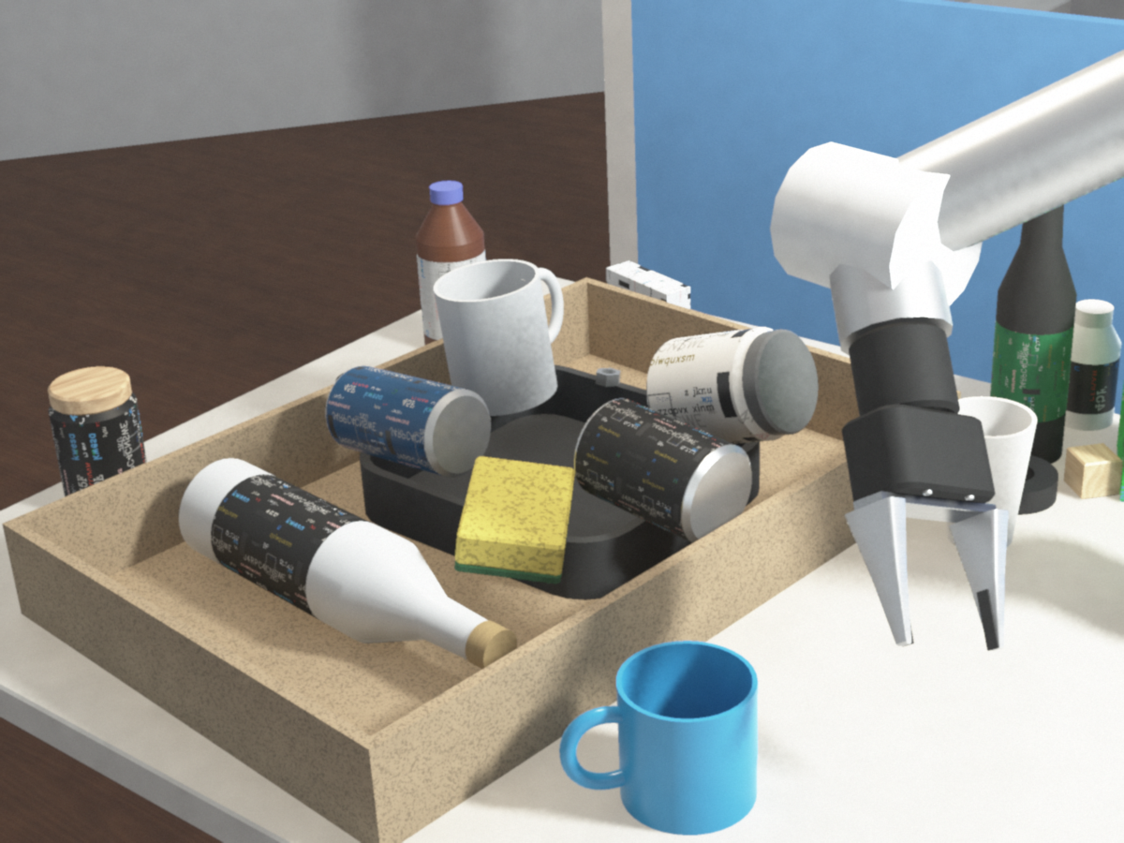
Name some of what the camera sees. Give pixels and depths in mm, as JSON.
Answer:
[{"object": "jar", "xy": [95, 426], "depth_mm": 1330}, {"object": "mug", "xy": [500, 332], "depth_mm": 1347}]

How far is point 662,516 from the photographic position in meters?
1.177

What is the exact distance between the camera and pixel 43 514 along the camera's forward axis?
1.218m

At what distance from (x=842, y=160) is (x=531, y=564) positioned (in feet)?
1.114

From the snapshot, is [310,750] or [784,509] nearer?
[310,750]

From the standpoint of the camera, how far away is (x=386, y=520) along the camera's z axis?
1317 millimetres

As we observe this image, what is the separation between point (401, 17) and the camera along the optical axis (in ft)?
15.207

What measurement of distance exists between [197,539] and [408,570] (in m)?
0.199

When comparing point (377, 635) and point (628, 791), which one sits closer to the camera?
point (628, 791)

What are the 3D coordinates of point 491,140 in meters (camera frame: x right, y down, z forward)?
(-0.185, -0.737, 4.488)

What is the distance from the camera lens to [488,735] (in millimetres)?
1024

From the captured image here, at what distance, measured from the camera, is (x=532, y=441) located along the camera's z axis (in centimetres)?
144.0

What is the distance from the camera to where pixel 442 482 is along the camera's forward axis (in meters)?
1.380

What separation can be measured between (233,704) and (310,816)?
8.6 cm

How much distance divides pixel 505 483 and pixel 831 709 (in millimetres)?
277

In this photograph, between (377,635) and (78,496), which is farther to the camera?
(78,496)

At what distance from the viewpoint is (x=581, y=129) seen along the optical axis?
4537 millimetres

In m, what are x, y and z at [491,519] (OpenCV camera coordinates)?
(-0.048, 0.066, 1.158)
